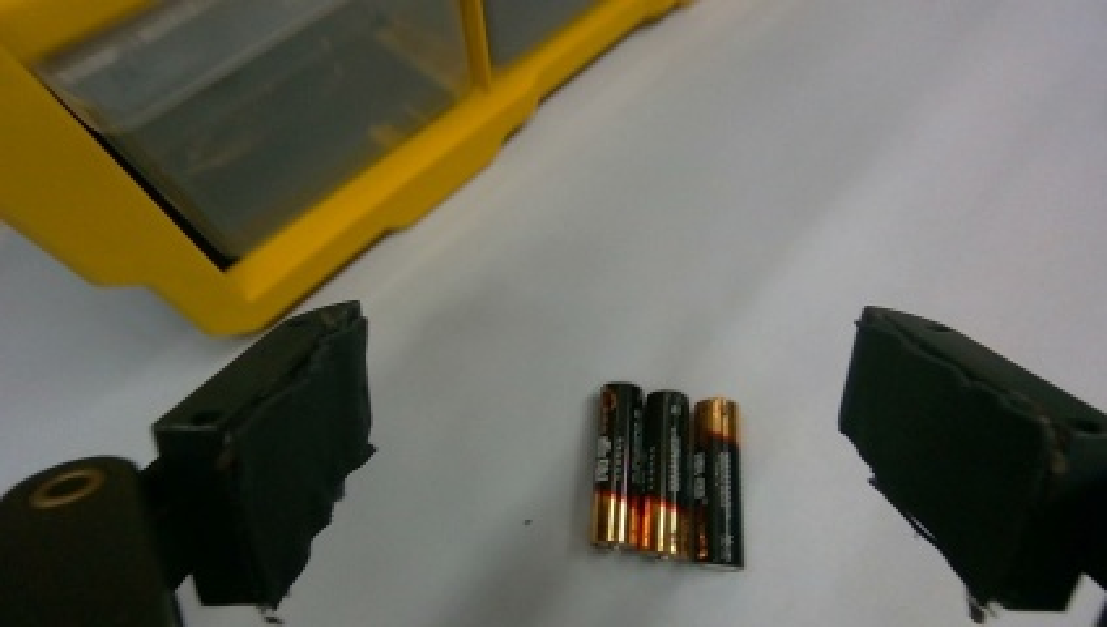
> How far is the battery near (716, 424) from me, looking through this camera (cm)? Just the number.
17.5
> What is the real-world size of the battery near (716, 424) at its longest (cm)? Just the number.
4.9
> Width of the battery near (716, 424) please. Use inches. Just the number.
0.6
